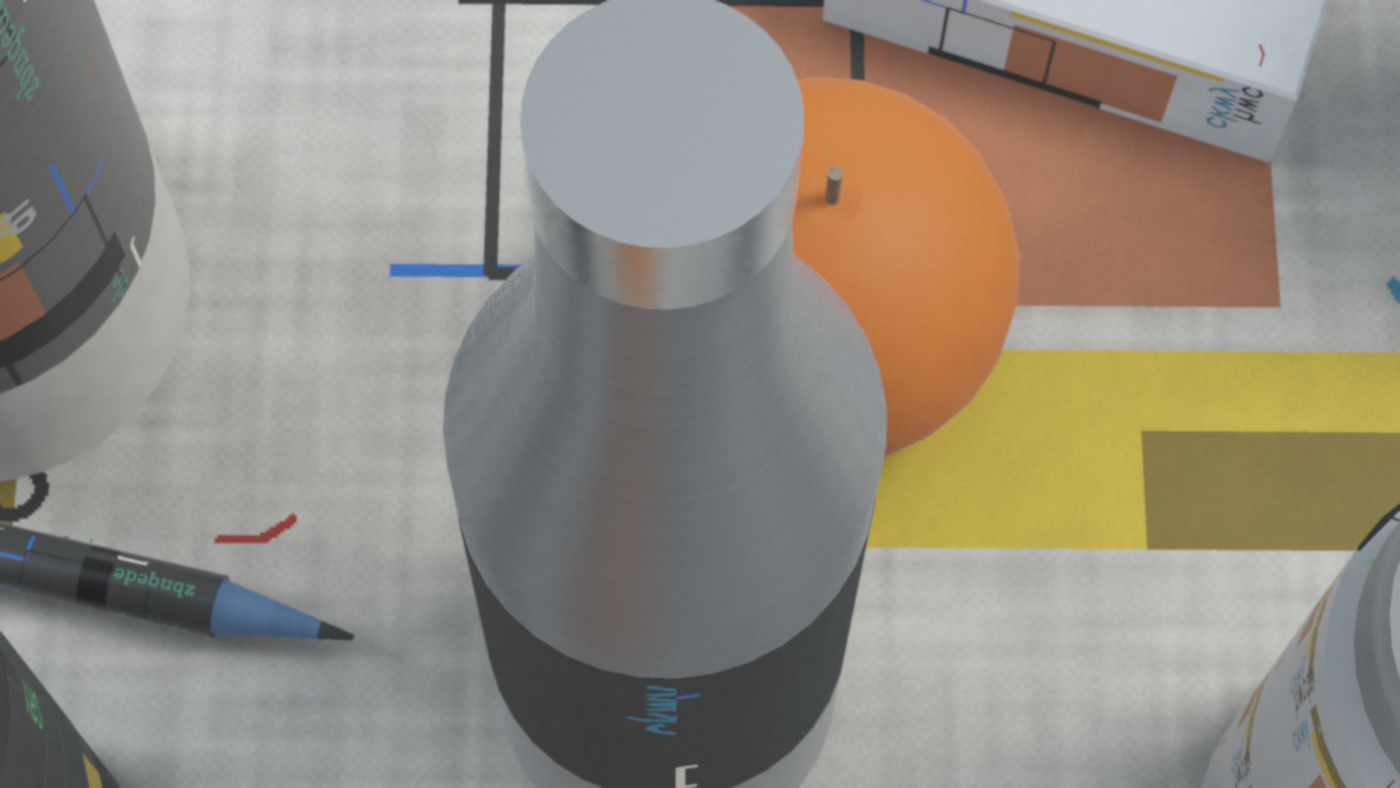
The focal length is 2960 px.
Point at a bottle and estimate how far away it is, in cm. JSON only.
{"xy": [664, 420], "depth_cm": 35.4}
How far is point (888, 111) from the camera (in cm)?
50.5
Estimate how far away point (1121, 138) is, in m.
0.567
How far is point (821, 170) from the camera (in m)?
0.495
